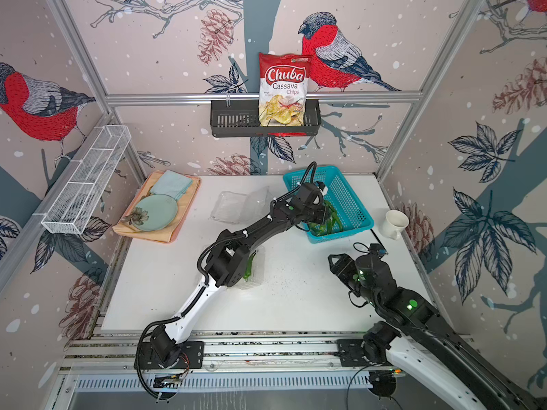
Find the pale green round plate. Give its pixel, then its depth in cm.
(161, 210), 108.6 cm
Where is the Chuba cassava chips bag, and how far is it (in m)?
(282, 101), 0.874 m
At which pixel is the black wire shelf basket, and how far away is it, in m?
(228, 120), 0.949 m
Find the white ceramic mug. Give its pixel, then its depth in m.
(395, 220), 0.964 m
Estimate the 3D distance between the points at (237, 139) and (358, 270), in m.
0.755
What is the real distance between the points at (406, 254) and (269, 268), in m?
0.537
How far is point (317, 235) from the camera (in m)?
0.903
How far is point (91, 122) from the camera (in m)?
0.920
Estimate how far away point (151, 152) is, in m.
1.164
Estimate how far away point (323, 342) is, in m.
0.773
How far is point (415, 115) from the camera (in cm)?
98.3
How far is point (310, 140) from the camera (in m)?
1.132
